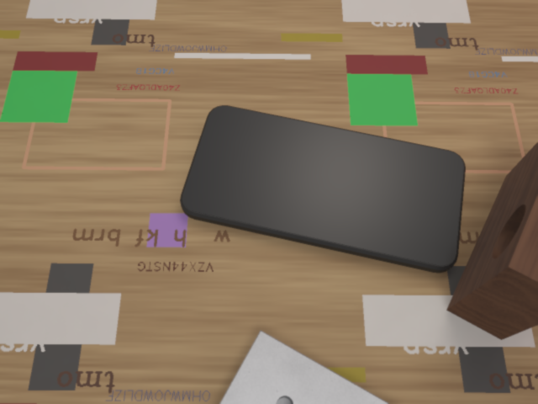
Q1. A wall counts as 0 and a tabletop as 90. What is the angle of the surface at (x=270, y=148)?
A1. 90 degrees.

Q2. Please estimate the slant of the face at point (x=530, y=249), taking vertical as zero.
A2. 90 degrees.

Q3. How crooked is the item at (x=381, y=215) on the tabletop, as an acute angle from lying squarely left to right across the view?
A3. 13 degrees.

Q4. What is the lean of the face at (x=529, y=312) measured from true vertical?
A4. 0 degrees.

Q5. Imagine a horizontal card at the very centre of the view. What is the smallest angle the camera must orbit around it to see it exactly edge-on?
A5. 66 degrees.

